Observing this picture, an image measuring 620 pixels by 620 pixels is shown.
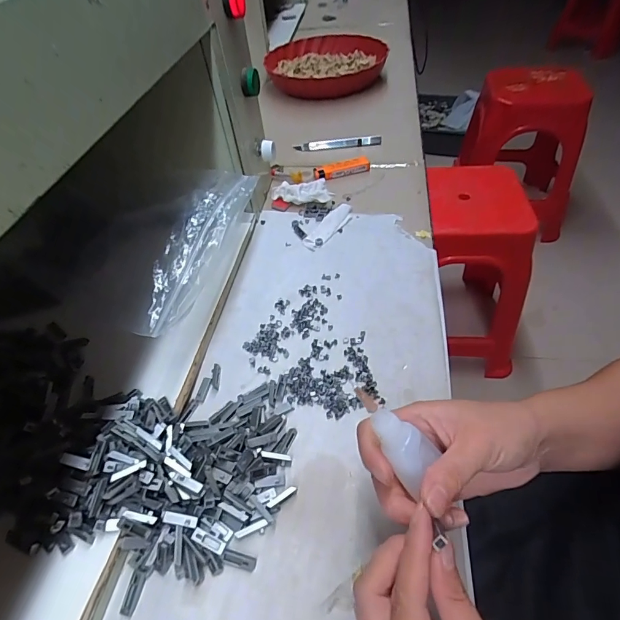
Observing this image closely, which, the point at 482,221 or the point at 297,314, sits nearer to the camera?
the point at 297,314

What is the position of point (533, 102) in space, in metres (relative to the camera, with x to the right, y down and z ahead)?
(0.635, -0.590, 1.121)

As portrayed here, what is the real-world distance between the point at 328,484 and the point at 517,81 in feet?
4.55

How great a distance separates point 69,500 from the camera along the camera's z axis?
0.877 feet

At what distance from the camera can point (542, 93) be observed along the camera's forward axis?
1.11 meters

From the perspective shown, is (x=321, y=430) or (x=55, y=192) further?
(x=55, y=192)

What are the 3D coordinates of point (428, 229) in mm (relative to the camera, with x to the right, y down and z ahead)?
(141, -96, 469)

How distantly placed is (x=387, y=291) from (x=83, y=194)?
363mm

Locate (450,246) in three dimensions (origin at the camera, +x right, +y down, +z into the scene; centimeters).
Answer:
(30.3, -13.7, 85.2)

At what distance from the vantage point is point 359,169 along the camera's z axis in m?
0.56

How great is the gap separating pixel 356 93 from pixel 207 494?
27.54 inches

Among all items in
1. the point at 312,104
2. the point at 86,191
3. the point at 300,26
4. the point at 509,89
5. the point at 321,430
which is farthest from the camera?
the point at 509,89

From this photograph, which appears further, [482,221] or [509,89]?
[509,89]

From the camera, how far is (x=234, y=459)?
0.30 metres

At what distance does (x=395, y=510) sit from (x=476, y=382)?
3.358 ft

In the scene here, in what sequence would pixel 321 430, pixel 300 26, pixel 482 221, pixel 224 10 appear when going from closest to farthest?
pixel 321 430 < pixel 224 10 < pixel 482 221 < pixel 300 26

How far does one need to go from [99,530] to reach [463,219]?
0.84 metres

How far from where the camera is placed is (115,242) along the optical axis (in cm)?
43.1

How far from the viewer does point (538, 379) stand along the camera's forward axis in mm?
1147

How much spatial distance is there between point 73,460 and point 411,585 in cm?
23.4

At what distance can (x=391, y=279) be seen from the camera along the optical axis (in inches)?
16.80

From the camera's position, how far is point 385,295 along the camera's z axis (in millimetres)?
414

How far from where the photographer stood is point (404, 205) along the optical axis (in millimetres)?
507
